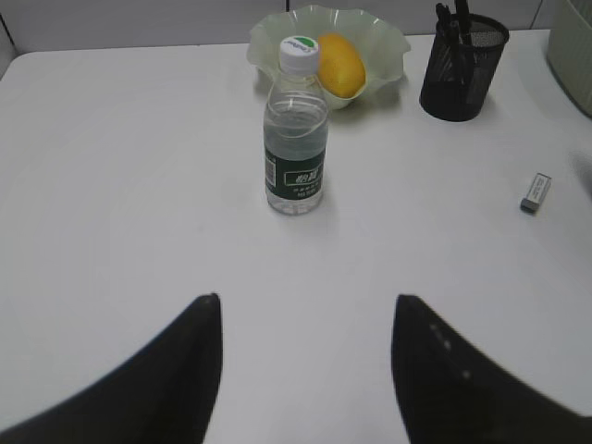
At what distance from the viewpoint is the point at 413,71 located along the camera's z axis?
646mm

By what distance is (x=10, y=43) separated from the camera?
24.93 inches

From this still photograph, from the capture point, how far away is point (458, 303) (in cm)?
39.7

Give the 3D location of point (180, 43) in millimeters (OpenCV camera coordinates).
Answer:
(-169, -238, 672)

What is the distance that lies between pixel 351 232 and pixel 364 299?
0.074m

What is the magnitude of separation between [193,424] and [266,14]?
0.651 meters

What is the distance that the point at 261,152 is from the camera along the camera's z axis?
0.523 metres

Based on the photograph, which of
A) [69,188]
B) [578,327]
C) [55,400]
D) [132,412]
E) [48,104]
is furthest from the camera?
[48,104]

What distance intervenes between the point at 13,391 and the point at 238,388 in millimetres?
165

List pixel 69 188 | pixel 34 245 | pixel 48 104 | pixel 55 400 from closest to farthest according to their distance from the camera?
pixel 55 400 → pixel 34 245 → pixel 69 188 → pixel 48 104

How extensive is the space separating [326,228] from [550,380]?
0.223 m

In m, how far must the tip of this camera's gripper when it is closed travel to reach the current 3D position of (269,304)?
0.278

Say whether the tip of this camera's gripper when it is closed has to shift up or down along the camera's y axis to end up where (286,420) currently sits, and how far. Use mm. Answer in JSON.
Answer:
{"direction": "down", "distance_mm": 120}

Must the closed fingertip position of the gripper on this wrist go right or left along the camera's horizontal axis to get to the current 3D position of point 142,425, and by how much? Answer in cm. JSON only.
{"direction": "left", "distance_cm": 2.5}

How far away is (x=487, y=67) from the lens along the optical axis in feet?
1.700

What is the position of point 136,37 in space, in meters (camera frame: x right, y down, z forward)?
(-0.229, -0.240, 0.657)

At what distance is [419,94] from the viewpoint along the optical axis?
0.608 m

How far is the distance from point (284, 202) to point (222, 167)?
98mm

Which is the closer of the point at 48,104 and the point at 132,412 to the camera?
the point at 132,412

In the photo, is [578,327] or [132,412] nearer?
[132,412]

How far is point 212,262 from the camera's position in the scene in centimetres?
42.0

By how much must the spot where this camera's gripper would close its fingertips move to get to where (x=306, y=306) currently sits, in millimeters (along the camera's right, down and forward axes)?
(6, 52, 272)

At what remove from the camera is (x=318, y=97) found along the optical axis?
1.254 feet

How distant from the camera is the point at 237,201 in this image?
0.471 meters

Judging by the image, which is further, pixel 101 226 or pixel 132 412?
pixel 101 226

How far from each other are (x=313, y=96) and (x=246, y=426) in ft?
0.847

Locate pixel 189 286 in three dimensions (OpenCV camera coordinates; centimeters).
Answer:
(-9.4, 7.2, 40.3)
